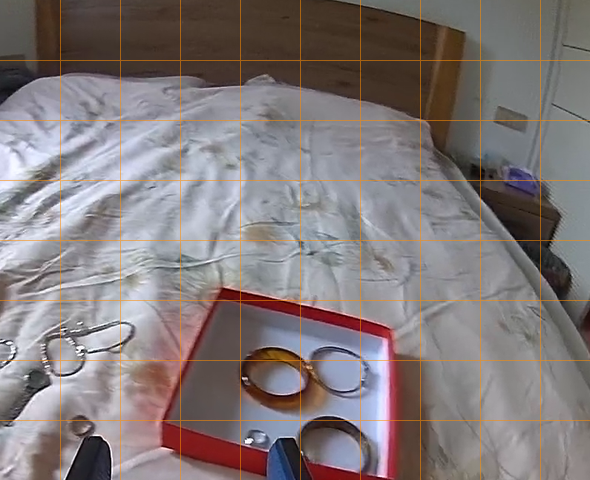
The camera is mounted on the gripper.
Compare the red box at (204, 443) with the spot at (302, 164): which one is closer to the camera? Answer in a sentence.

Between the red box at (204, 443) and the spot at (302, 164), the one that comes first in depth is the red box at (204, 443).

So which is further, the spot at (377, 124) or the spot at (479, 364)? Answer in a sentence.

Seen from the camera, of the spot at (377, 124) and the spot at (479, 364) the further one is the spot at (377, 124).

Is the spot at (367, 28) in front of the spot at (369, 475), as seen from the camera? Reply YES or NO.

NO

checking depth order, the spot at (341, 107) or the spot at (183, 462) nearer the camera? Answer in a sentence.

Out of the spot at (341, 107) and the spot at (183, 462), closest to the camera is the spot at (183, 462).

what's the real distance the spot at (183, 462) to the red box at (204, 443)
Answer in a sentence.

The distance from the spot at (183, 462) to the red box at (204, 443) is 35 mm.

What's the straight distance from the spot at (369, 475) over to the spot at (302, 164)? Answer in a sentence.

Measured in 3D, the distance from the spot at (369, 475) to the spot at (302, 164) is 898 mm.

